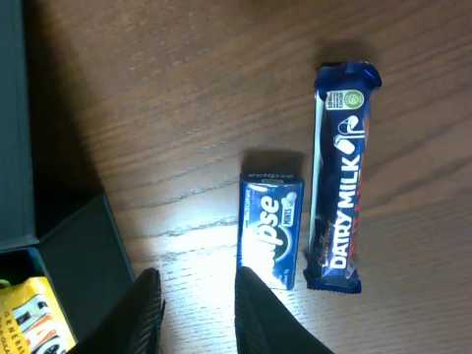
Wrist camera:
Straight-line range from the fingertips to the smaller blue pack seen at (271,191): 11.2 centimeters.
